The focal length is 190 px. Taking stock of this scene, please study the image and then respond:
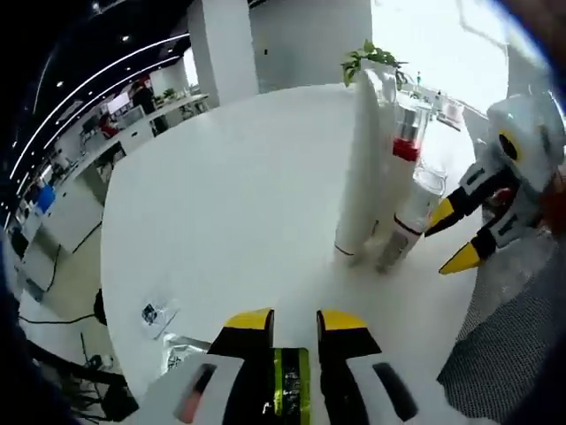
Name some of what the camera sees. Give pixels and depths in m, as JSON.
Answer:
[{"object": "tall white tube", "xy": [360, 167], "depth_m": 0.095}]

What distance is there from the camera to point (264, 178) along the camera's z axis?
314mm

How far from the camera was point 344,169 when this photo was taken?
12.63 inches

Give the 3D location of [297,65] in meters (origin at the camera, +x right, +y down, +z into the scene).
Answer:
(0.085, -2.430, 2.094)

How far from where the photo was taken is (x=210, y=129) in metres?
0.544

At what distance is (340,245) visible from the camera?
169 mm

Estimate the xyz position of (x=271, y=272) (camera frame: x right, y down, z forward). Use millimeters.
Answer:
(-23, 53, 200)

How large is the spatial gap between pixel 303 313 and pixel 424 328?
0.137 metres

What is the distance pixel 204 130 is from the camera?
0.548 metres

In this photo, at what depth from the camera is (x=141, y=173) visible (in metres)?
0.410

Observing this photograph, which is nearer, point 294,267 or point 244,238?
point 294,267

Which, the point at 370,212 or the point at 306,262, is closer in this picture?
the point at 370,212

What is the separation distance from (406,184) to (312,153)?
257 millimetres

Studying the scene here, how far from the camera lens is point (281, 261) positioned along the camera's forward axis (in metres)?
0.208

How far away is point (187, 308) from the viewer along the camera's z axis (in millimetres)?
172

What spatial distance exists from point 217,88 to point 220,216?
2.568 m

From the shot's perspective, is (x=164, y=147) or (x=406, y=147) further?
(x=164, y=147)

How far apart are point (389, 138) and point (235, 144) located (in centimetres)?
41.0
